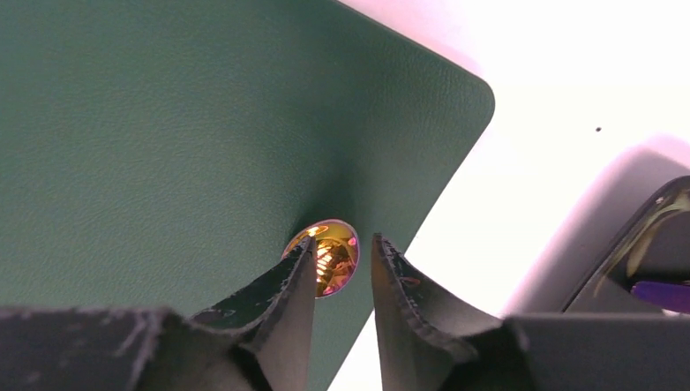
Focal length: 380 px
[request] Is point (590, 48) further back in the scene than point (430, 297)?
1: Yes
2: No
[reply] 1: Yes
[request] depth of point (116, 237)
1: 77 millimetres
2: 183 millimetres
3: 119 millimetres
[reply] 2: 183 millimetres
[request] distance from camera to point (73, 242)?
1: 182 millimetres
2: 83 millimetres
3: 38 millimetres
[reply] 1: 182 millimetres
